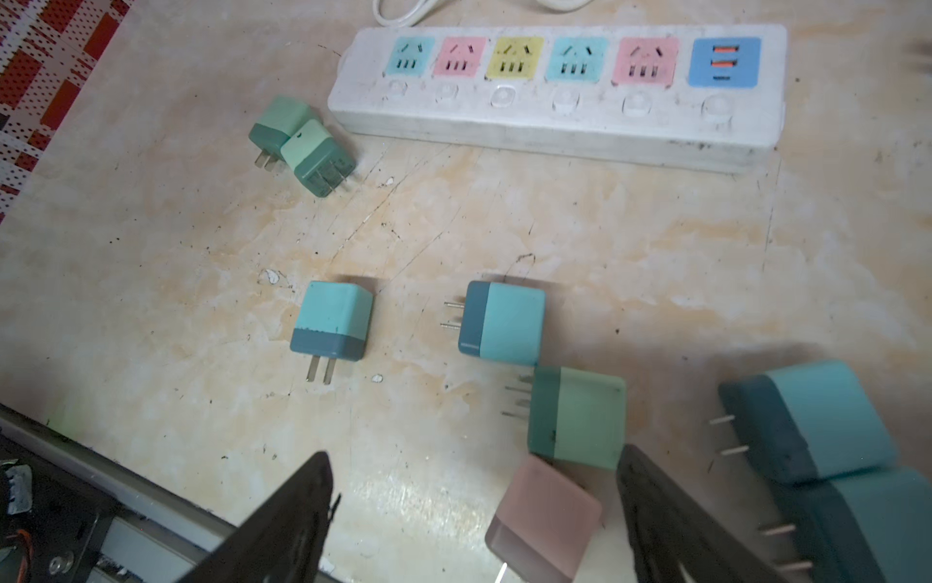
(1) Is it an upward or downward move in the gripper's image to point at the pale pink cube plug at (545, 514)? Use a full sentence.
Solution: To line up on the pale pink cube plug at (545, 514), the camera view shows the gripper should go down.
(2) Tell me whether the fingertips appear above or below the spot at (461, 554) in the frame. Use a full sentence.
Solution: In the frame, the fingertips are above the spot at (461, 554).
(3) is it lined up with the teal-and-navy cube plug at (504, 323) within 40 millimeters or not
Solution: yes
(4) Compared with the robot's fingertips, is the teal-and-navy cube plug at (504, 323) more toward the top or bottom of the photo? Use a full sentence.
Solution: The teal-and-navy cube plug at (504, 323) is closer to the top edge than the robot's fingertips.
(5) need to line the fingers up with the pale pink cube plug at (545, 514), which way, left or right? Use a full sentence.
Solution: For alignment with the pale pink cube plug at (545, 514), the direction of travel is right.
